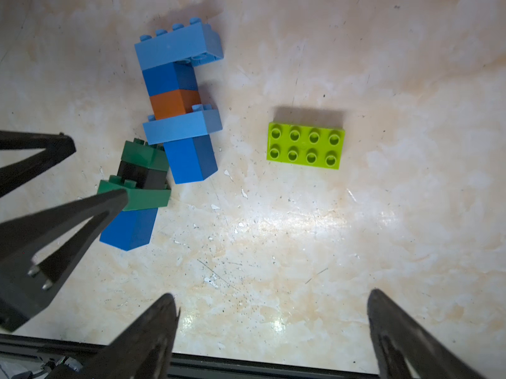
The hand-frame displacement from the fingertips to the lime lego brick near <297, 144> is 0.022 m right, 0.033 m up and 0.116 m forward.
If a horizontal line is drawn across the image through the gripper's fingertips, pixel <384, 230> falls above it.
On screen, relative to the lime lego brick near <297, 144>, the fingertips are lower.
